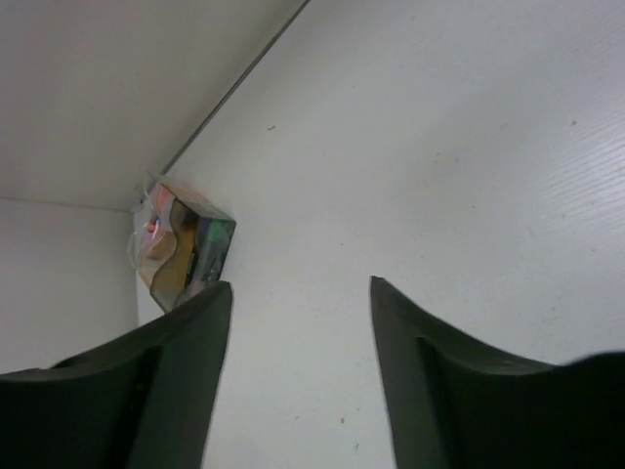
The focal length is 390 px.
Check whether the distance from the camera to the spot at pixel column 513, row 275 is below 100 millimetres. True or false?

false

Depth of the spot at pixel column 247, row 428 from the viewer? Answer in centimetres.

Roughly 48.5 centimetres.

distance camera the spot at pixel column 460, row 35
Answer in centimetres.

The spot at pixel column 460, row 35 sits about 32.4 centimetres away.

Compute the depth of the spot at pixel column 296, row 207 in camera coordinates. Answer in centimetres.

Depth: 45.8 centimetres.

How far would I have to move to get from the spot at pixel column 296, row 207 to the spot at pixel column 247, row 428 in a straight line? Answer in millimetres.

Somewhere around 285 millimetres.

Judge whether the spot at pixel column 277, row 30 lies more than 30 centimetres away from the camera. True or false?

true

